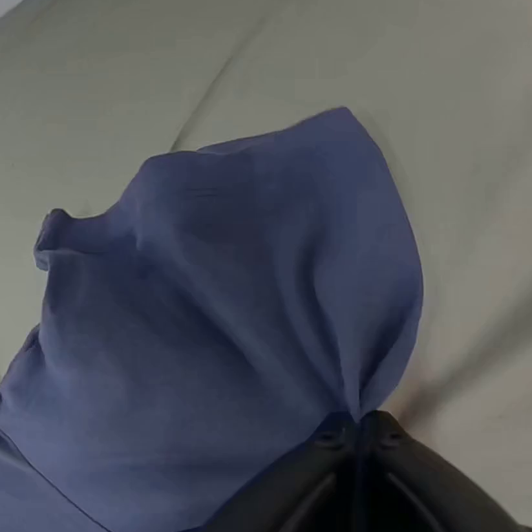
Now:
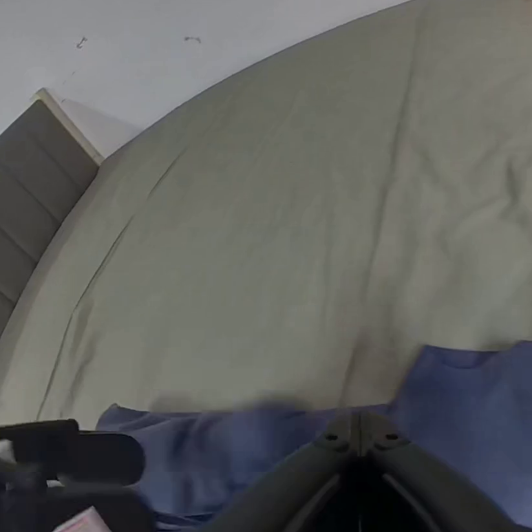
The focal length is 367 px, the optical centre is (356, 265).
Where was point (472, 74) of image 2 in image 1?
[392, 20]
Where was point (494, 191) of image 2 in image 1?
hidden
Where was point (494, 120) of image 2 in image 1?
[397, 172]
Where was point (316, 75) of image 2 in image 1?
out of view
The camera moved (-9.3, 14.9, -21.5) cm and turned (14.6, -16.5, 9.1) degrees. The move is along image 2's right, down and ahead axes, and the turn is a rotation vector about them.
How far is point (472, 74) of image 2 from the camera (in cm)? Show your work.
Same point in image 1: (392, 20)
Lens distortion: too large to triangulate
Depth ≈ 43.4 cm
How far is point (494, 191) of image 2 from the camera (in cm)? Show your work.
Same point in image 1: hidden, so can't triangulate
Depth ≈ 29.7 cm
